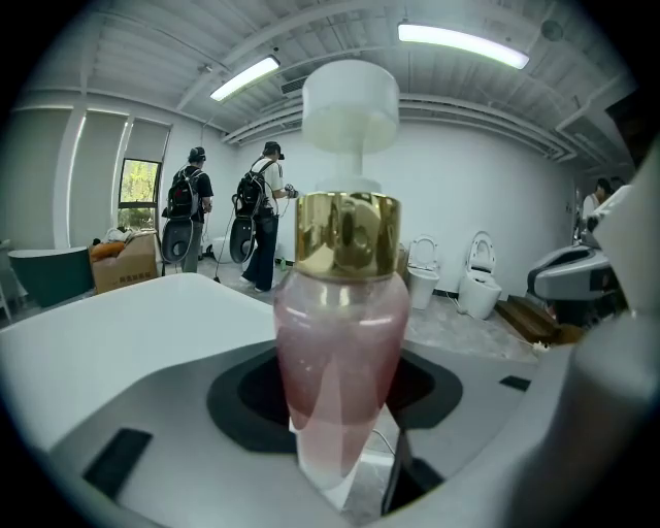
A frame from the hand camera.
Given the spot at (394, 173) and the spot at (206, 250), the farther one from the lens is the spot at (206, 250).
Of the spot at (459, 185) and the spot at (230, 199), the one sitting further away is the spot at (230, 199).
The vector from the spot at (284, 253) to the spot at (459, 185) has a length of 2.9 meters.
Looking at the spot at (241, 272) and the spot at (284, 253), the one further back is the spot at (284, 253).
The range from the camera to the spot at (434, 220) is 1.8 meters.
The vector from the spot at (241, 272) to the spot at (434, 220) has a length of 2.8 meters.
